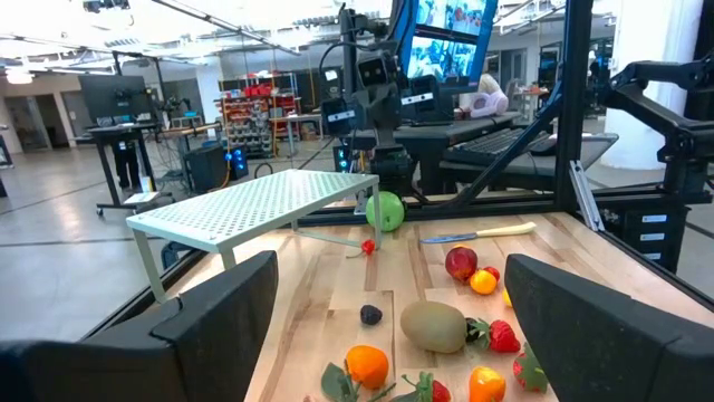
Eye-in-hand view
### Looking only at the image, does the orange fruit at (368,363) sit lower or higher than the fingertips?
lower

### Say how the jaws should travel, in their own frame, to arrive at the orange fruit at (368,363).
0.1 inches to the left, 8.1 inches down and 6.9 inches forward

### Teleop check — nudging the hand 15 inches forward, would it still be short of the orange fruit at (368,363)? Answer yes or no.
no

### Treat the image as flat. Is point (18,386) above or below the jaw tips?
below

